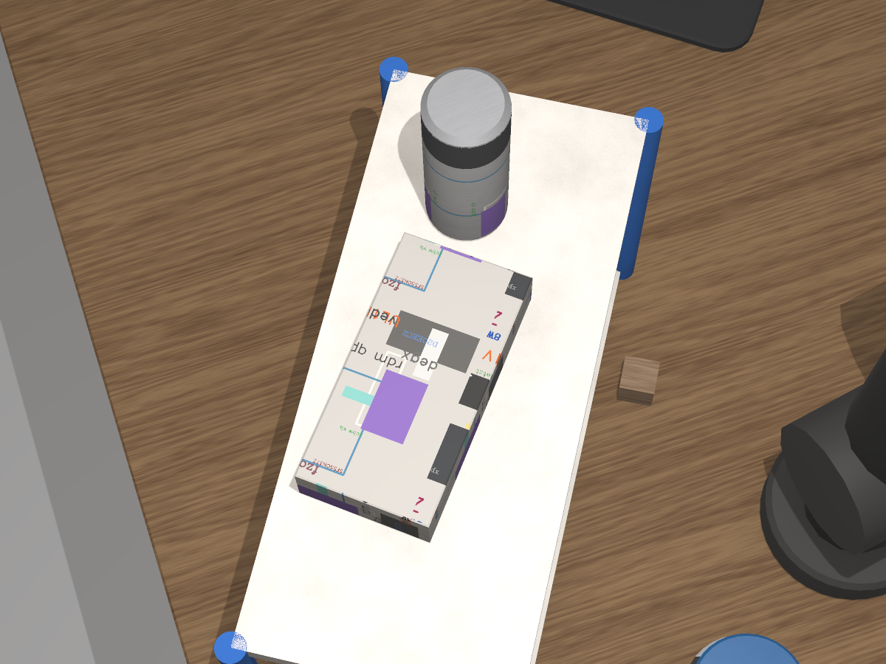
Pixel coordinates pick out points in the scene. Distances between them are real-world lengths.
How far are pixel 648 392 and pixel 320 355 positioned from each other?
0.31 meters

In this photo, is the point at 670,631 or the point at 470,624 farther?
the point at 670,631

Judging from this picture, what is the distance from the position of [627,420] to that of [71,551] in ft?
3.53

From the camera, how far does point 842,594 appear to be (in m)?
1.29

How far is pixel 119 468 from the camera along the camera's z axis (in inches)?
89.55

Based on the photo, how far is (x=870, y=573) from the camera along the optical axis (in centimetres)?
127.9

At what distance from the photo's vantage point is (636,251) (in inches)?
53.75

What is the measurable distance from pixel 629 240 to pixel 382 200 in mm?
246

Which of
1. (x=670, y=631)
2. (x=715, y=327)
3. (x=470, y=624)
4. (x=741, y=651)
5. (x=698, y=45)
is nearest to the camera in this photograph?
(x=470, y=624)

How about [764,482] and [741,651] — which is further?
[764,482]

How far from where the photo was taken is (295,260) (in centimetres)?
141.7

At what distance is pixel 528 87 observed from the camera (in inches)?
57.97

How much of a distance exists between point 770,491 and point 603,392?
5.89 inches

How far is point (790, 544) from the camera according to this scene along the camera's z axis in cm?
128.8

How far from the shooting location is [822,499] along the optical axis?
1193 mm

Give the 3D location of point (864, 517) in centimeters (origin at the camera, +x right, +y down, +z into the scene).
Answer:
(26.7, 11.8, 114.4)

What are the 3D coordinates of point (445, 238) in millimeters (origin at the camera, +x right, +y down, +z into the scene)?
(2, -60, 1159)
